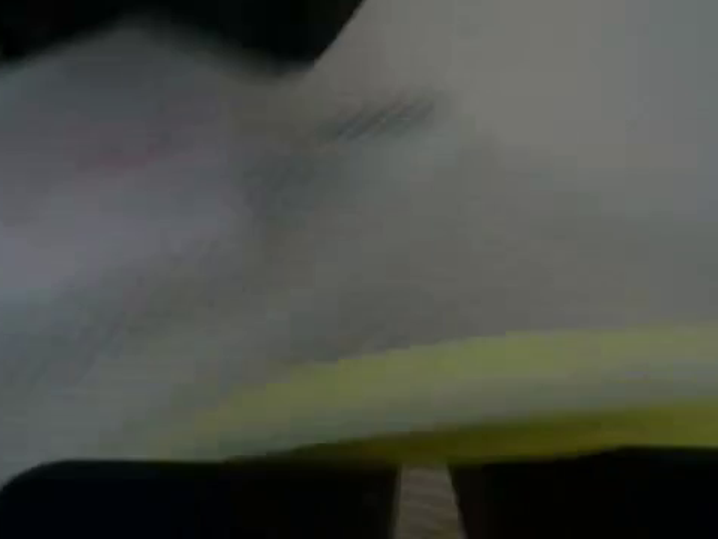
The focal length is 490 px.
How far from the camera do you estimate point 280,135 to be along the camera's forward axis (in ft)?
0.562

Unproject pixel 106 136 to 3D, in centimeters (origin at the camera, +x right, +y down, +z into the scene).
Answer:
(-9.0, -4.7, 17.4)

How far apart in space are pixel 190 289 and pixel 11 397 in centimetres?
6.0

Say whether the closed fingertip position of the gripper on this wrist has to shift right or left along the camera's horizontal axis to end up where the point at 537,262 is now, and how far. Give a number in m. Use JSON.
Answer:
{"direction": "right", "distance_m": 0.045}

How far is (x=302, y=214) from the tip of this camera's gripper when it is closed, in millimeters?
71

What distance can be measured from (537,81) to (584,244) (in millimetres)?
63

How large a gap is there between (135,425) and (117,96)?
0.389 feet

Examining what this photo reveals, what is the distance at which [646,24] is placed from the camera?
176 millimetres

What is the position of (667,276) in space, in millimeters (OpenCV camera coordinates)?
(95, 2, 147)

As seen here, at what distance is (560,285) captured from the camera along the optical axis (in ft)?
0.487

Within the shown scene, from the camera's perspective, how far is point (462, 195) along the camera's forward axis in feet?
0.526

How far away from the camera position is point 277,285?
0.153 meters

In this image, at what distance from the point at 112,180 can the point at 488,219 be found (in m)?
0.128

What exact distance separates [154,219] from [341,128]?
2.79 inches

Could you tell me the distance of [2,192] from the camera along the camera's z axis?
167 mm

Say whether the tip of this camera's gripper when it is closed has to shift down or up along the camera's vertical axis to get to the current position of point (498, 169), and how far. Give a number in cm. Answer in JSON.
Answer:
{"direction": "up", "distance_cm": 5.4}

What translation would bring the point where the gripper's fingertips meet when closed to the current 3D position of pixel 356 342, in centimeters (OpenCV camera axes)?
(-1.2, 0.2, 3.6)

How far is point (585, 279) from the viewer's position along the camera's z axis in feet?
0.487

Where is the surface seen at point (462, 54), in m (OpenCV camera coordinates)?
(0.038, -0.079, 0.178)

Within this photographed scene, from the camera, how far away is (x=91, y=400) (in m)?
0.142

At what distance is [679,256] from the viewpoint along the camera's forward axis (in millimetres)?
149

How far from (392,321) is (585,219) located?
0.071 meters
